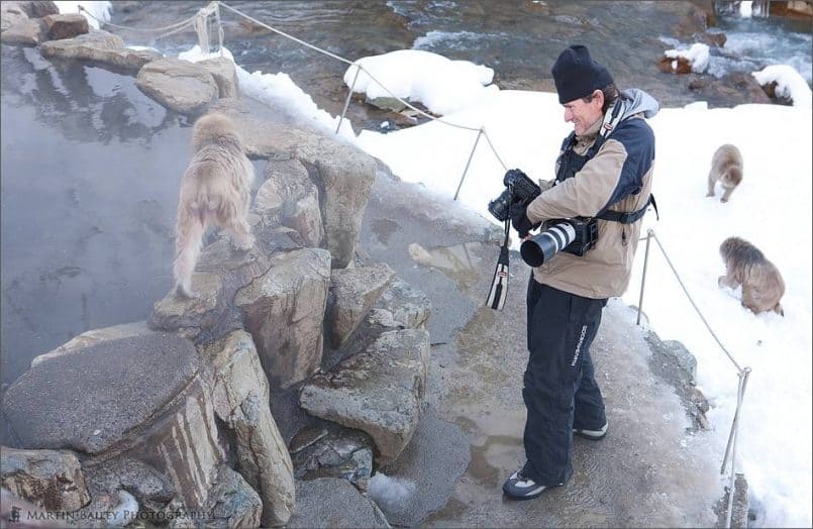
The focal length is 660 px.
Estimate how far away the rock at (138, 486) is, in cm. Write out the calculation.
Edges: (88, 467), (166, 508)
Real size ≈ 36.4 cm
Size in pixels = √((166 - 88)² + (508 - 467)²) = 88 px
Depth = focal length · real size / size in pixels = 660 · 36.4 / 88 = 273.0 cm
